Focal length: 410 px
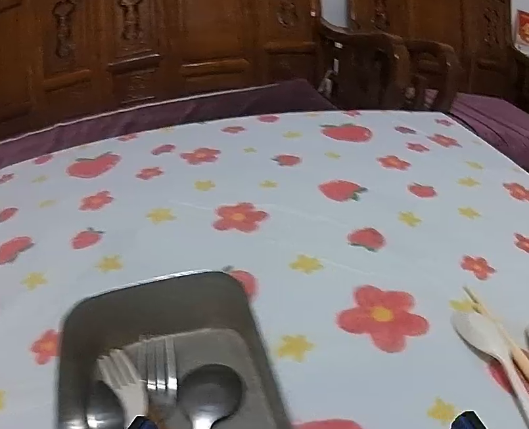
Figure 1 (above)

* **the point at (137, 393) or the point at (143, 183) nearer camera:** The point at (137, 393)
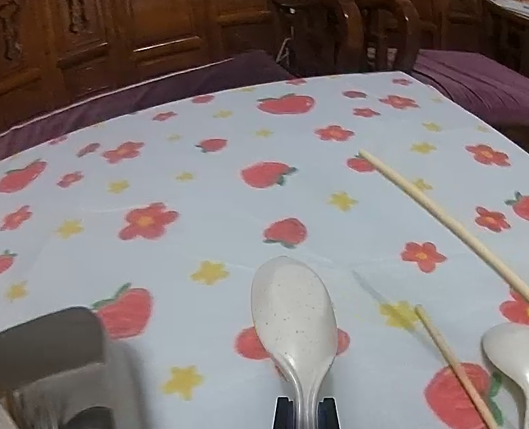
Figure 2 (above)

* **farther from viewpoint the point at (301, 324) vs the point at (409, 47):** The point at (409, 47)
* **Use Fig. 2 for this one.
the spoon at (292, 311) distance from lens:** 13.2 centimetres
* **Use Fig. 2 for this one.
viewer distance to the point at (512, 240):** 30.8 centimetres
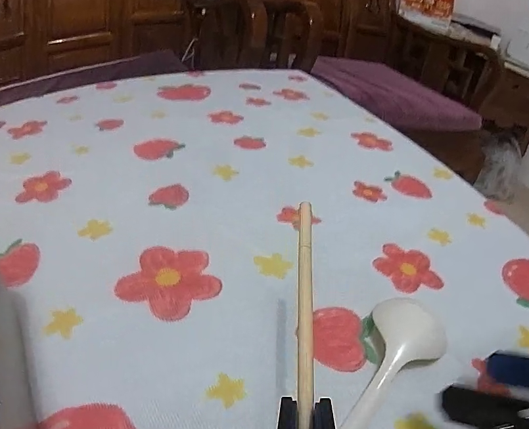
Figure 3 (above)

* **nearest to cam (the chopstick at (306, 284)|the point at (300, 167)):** The chopstick at (306, 284)
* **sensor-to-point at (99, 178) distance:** 36.2 centimetres
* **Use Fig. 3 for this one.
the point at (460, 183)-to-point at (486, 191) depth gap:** 112.4 centimetres
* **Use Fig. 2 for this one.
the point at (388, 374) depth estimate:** 21.9 centimetres
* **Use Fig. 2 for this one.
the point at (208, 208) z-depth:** 36.9 centimetres
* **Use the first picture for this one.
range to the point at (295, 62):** 126.5 centimetres
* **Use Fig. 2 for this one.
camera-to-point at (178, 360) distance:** 24.1 centimetres
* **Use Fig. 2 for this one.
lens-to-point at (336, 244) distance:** 31.5 centimetres
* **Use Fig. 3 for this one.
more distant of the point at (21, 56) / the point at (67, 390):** The point at (21, 56)
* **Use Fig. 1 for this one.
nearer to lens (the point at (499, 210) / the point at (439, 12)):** The point at (499, 210)
